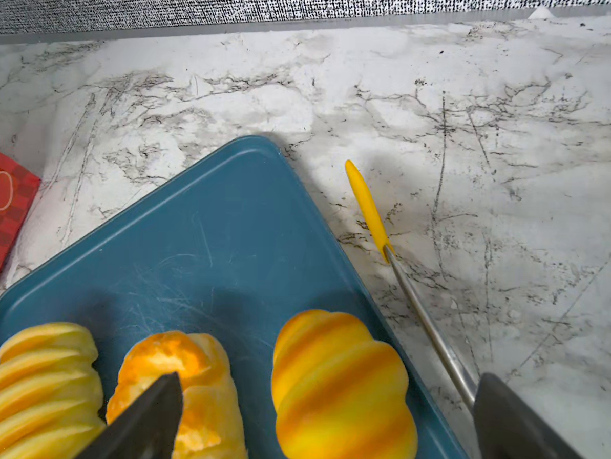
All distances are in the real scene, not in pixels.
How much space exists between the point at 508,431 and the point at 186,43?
1.402 feet

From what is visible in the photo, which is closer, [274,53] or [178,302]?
[178,302]

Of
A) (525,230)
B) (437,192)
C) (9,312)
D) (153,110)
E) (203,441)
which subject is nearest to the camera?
(203,441)

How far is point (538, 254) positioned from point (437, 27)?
19.7cm

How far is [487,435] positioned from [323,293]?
13.9 cm

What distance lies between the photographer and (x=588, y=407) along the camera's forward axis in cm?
16.4

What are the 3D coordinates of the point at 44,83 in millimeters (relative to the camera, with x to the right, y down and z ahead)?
(-325, -171, 440)

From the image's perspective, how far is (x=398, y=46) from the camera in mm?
286

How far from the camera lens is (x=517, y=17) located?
0.26 meters

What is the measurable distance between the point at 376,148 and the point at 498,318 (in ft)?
0.44

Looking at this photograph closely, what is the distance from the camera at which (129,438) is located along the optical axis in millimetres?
79

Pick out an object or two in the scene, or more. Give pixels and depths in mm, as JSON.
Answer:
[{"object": "oval striped roll", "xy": [342, 415], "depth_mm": 151}]

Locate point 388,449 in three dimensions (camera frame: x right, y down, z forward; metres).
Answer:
(0.036, 0.087, 0.152)

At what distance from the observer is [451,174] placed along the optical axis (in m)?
0.23

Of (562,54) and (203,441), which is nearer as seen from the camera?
(203,441)

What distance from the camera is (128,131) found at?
1.154 feet

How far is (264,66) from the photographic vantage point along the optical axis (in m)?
0.33

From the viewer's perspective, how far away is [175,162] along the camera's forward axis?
315 millimetres
